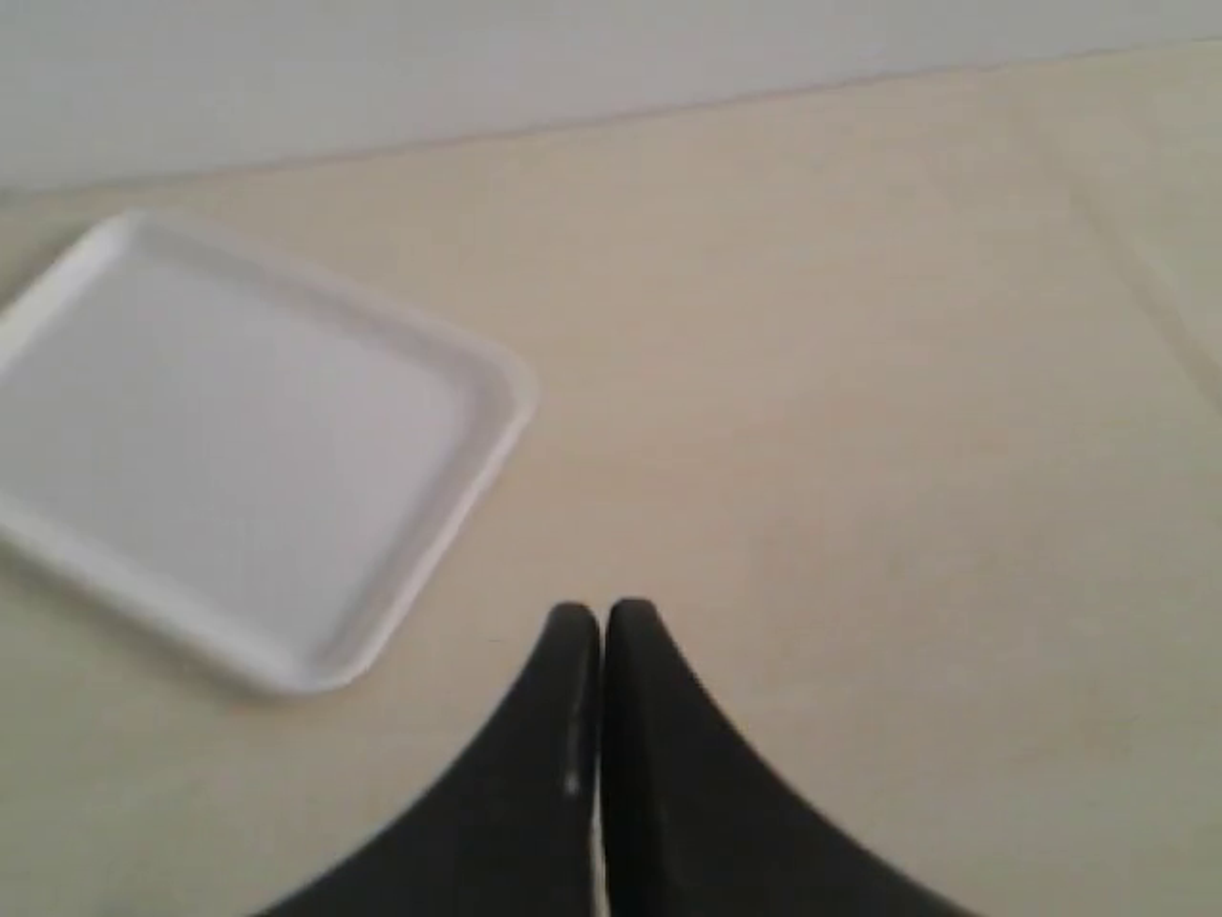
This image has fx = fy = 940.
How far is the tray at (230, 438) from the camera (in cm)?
45.5
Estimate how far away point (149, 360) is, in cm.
47.7
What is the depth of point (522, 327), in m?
0.491
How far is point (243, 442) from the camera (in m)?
0.452
